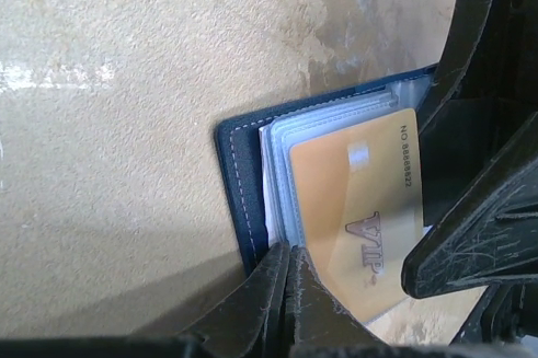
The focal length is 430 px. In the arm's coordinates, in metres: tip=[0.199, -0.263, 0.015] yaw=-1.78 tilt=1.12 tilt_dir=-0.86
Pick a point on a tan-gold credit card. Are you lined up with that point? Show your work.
Tan-gold credit card: at (355, 173)
Where the gripper would land, going straight down: (272, 252)
Gap right in the image ≈ 0.018 m
Gap up in the image ≈ 0.028 m
Image right, in the arm's axes = (cos(yaw), sin(yaw)) = (cos(-1.78), sin(-1.78)) = (-0.208, -0.978)
Image up, in the arm's axes = (-sin(yaw), cos(yaw)) = (0.978, -0.208)
Move = gap right · image right + gap up · image up = 0.018 · (-0.208, -0.978) + 0.028 · (0.978, -0.208) = (0.024, -0.023) m
New position = tip + move = (0.199, -0.263) + (0.024, -0.023) = (0.223, -0.286) m
Distance to move = √(0.024² + (-0.023)²) = 0.033 m
Lined up (within 0.02 m)? 0.033 ≥ 0.02, so no
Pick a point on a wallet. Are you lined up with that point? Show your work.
Wallet: at (236, 135)
Where the gripper would land, going straight down: (272, 252)
Gap right in the image ≈ -0.022 m
Gap up in the image ≈ 0.040 m
Image right, in the arm's axes = (cos(yaw), sin(yaw)) = (cos(-1.78), sin(-1.78)) = (-0.208, -0.978)
Image up, in the arm's axes = (-sin(yaw), cos(yaw)) = (0.978, -0.208)
Move = gap right · image right + gap up · image up = -0.022 · (-0.208, -0.978) + 0.040 · (0.978, -0.208) = (0.044, 0.013) m
New position = tip + move = (0.199, -0.263) + (0.044, 0.013) = (0.243, -0.250) m
Distance to move = √(0.044² + 0.013²) = 0.046 m
Lined up (within 0.02 m)? 0.046 ≥ 0.02, so no
